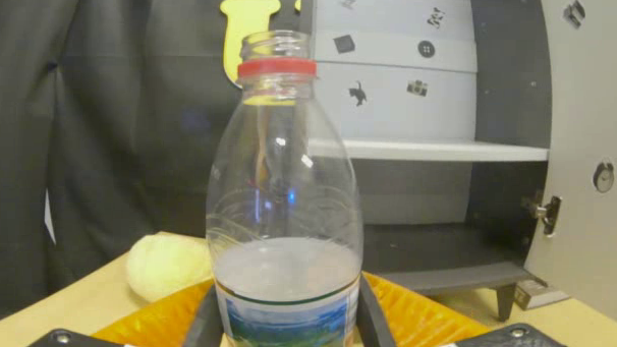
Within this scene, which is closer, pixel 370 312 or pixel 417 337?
pixel 417 337

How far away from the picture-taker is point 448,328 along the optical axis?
100mm

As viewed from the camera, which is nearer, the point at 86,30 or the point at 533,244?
the point at 533,244

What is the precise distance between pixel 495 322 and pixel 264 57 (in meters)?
0.656

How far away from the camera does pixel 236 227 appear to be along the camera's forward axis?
10.8 centimetres

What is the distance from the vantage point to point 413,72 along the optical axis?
665 millimetres

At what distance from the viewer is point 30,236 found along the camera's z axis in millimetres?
709

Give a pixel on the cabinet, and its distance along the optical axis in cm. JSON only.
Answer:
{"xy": [425, 81], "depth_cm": 66.8}

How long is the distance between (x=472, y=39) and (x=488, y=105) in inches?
7.82

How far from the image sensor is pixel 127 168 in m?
0.853

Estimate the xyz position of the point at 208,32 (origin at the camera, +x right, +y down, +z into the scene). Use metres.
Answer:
(-0.288, -0.451, 0.799)

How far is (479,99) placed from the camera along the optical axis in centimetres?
66.1

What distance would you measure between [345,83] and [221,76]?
1.176 ft

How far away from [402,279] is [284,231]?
1.345 ft

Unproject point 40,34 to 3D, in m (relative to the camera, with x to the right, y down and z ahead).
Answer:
(-0.841, -0.443, 0.645)

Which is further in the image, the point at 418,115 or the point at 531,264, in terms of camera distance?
the point at 418,115

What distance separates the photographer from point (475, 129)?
682 mm

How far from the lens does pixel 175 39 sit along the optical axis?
0.797 m

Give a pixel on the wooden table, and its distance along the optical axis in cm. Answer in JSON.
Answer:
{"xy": [88, 305], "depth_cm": 46.8}

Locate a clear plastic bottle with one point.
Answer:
(284, 225)
